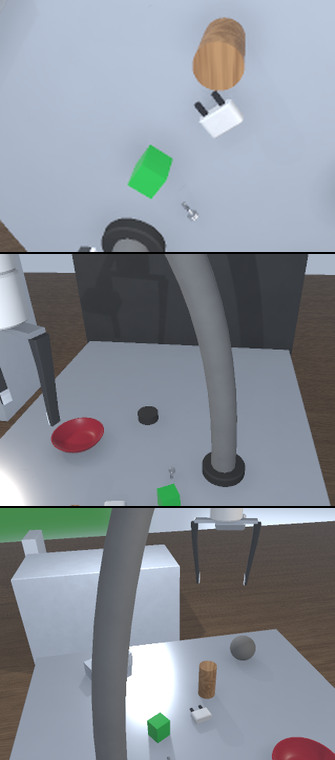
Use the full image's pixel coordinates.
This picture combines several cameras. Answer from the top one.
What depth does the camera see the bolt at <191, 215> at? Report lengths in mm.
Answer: 478 millimeters
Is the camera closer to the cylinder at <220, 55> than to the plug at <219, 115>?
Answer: Yes
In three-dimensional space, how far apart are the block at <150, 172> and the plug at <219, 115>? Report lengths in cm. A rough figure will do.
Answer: 10 centimeters
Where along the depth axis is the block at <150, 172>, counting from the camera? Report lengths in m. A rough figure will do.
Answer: 0.42 meters
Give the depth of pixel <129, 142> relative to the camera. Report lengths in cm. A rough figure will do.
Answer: 45 centimeters
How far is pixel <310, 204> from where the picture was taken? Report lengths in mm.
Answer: 450 millimeters
